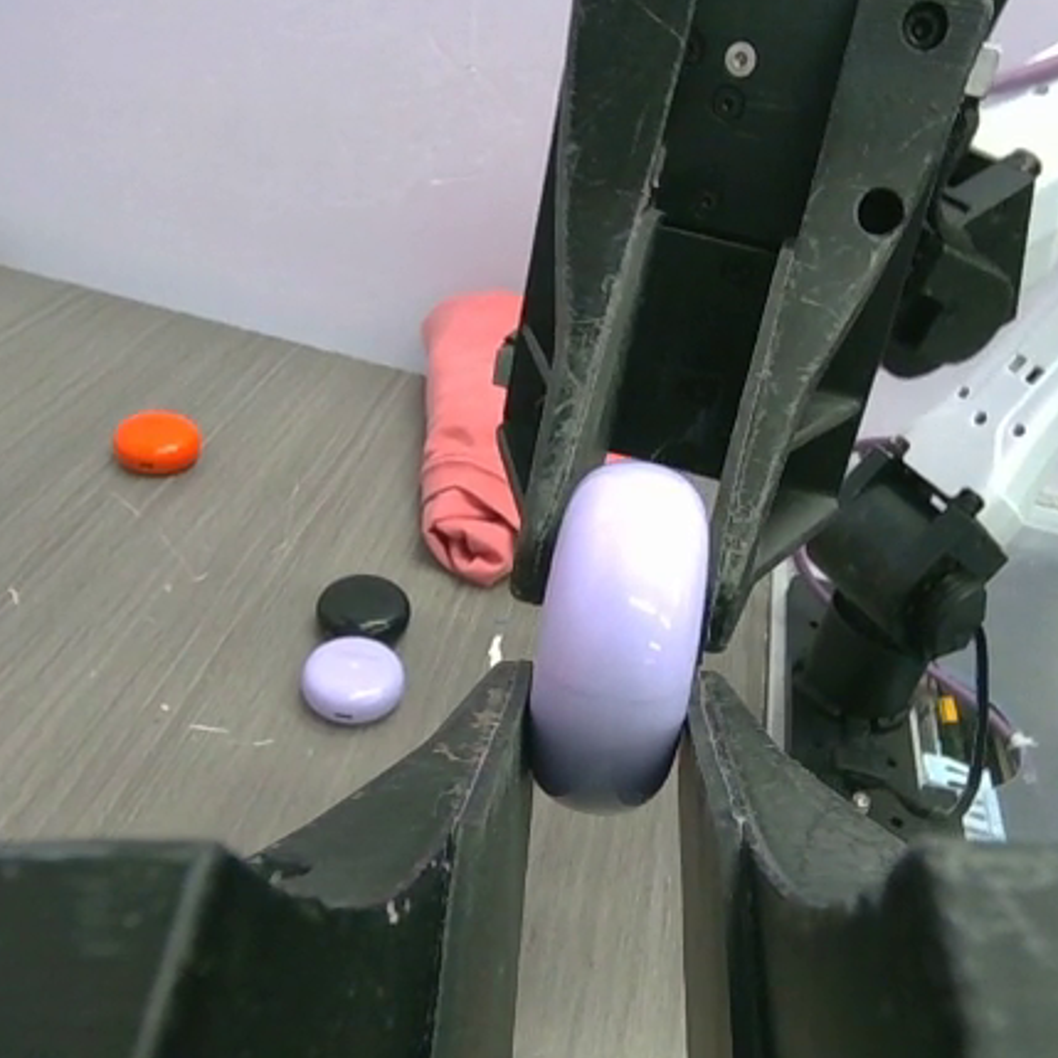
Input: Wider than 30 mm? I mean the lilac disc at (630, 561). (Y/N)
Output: N
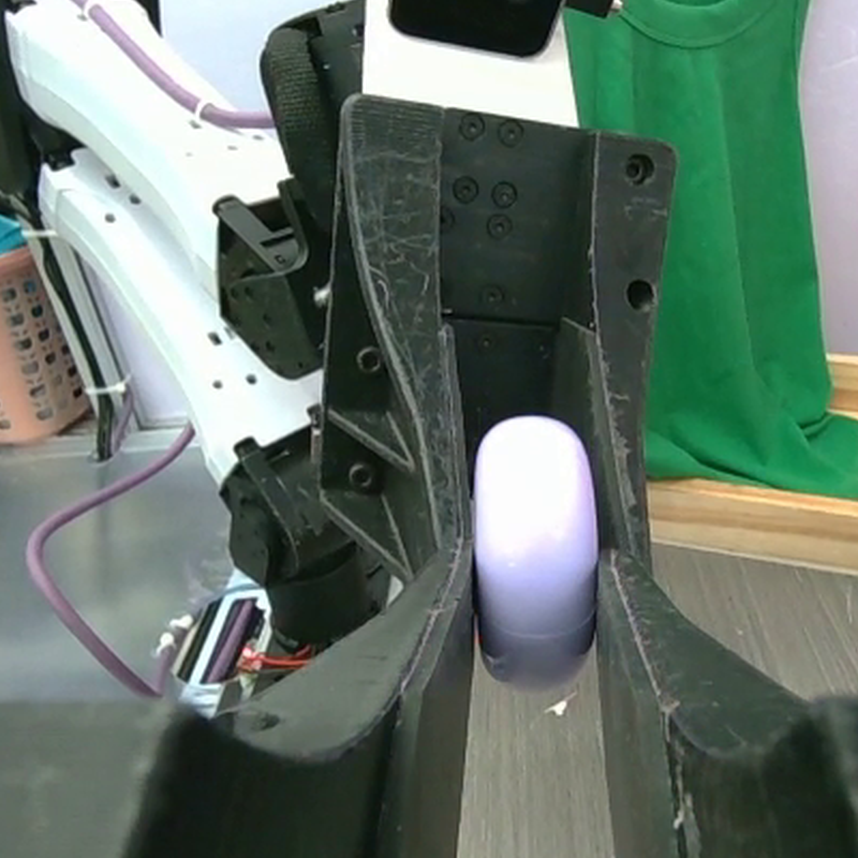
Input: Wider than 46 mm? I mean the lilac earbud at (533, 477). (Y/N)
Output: N
